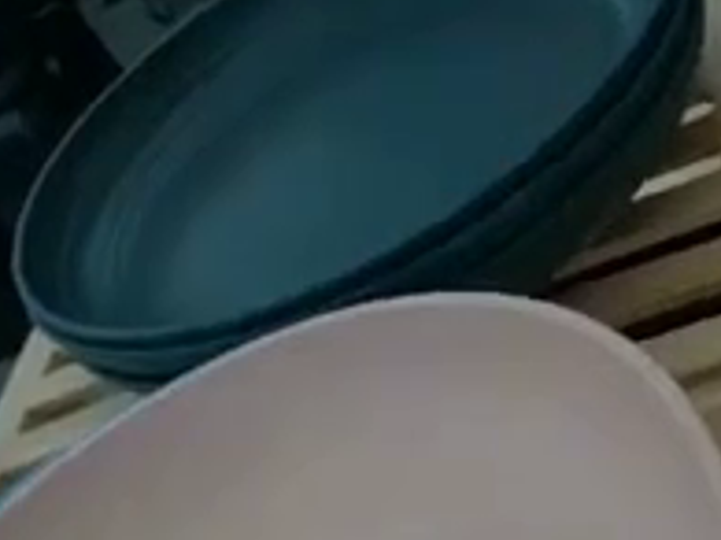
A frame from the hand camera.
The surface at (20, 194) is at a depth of 276.2 cm.
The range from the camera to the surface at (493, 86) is 33.2 cm.
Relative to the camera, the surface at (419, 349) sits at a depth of 23.4 cm.
